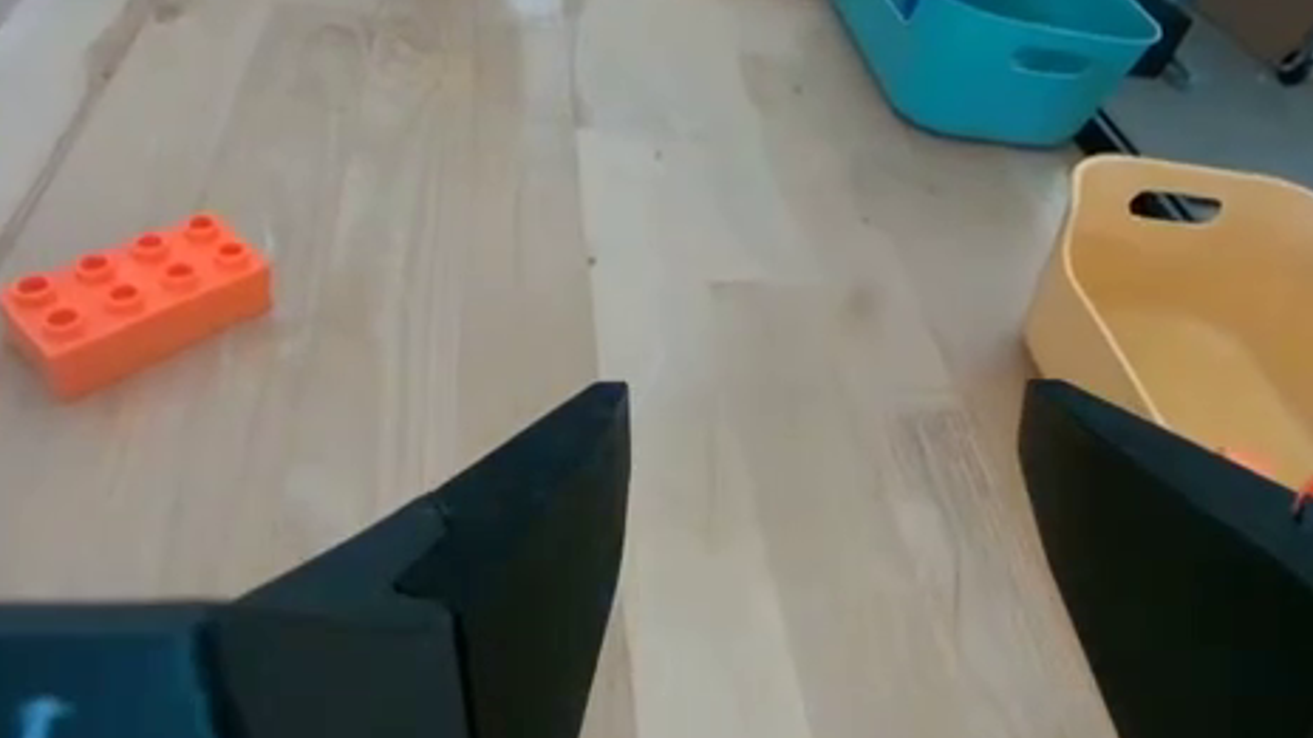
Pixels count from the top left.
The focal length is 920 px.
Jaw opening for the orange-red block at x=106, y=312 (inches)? 1.4 in
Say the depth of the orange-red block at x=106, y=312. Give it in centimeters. 25.6 cm
